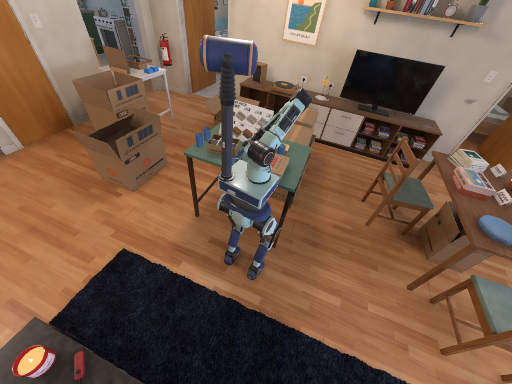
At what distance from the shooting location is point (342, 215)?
2366 mm

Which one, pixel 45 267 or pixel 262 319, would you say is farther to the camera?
pixel 45 267

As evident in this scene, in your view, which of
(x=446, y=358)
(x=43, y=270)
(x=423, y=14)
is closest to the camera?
(x=446, y=358)

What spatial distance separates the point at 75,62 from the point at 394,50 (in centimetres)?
425.0

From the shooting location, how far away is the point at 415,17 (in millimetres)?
2506

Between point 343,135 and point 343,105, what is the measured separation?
43.1 centimetres

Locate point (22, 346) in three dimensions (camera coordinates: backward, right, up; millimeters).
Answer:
(-956, -1063, -704)

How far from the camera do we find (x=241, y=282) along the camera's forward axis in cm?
171.3

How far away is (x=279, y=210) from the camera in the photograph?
2.319 meters

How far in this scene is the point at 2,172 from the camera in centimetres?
228.7

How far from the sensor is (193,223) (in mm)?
2075

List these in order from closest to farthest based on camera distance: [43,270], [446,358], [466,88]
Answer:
[446,358]
[43,270]
[466,88]

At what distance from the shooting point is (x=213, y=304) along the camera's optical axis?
1.568m

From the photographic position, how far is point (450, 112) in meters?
2.940

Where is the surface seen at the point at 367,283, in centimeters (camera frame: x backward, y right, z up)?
(-182.2, 96.7, -79.4)

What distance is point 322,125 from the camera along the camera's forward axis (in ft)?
10.660

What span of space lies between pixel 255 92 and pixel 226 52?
10.768 feet

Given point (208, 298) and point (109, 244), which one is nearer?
point (208, 298)

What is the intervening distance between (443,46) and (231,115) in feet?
10.733

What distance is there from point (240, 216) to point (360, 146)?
2859 mm

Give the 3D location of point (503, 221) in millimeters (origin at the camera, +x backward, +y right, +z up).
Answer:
(-1402, 1652, -197)

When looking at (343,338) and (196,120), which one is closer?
(343,338)

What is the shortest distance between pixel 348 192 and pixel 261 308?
5.861ft
